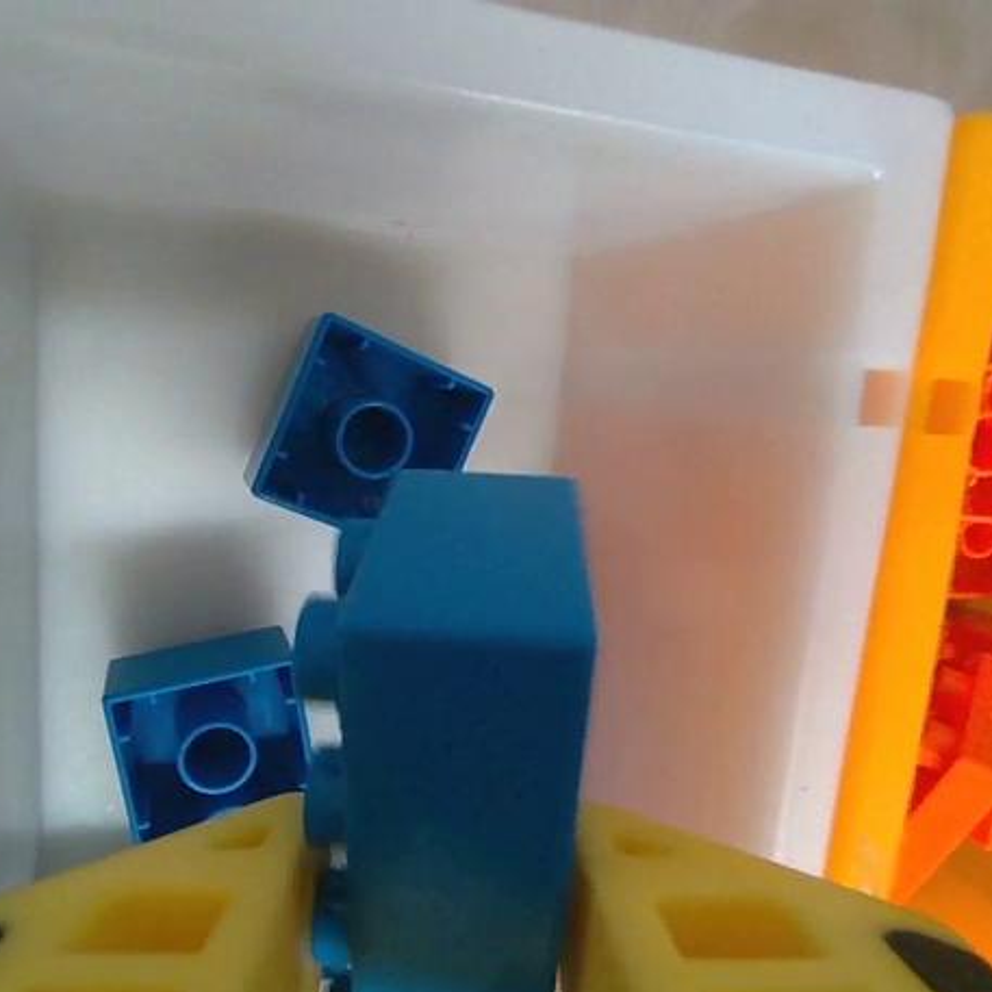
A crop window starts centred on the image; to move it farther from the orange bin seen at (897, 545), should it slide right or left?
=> left
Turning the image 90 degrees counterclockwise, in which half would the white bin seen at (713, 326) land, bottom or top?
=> top
